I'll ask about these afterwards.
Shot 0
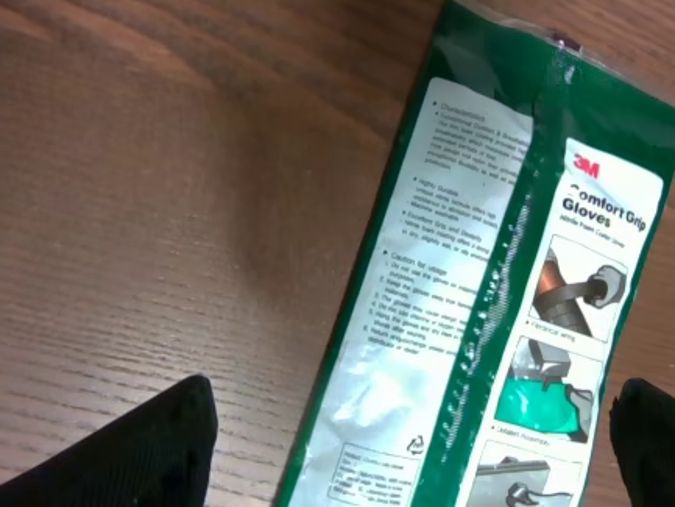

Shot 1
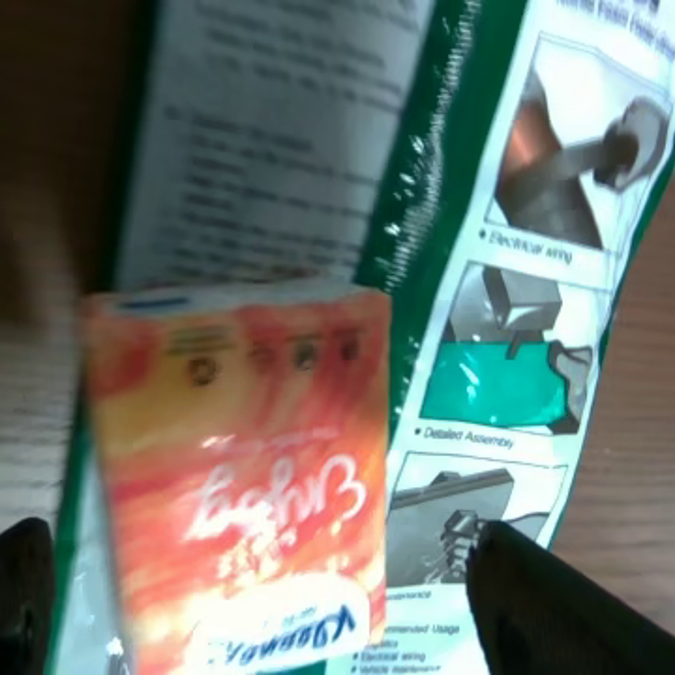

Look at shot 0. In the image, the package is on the right.
